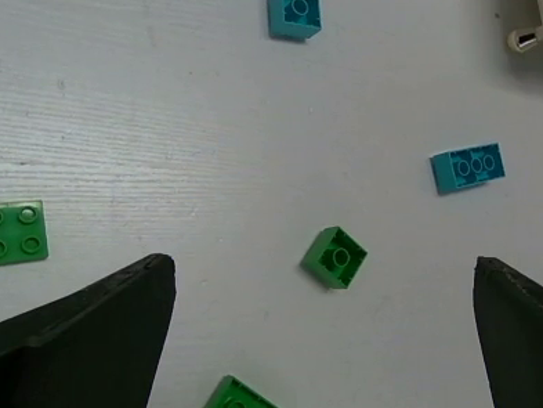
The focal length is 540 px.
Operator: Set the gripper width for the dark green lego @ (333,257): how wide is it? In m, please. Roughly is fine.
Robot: Approx. 0.04 metres.
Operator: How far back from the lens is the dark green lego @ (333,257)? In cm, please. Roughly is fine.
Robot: Approx. 37 centimetres.
